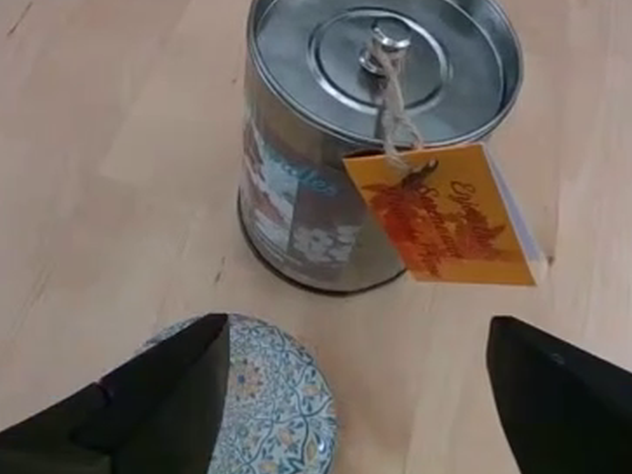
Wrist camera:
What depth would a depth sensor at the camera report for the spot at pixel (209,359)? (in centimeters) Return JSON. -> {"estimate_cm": 9}
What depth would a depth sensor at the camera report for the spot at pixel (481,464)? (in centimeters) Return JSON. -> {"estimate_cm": 19}
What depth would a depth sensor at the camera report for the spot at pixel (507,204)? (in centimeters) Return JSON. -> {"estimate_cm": 13}
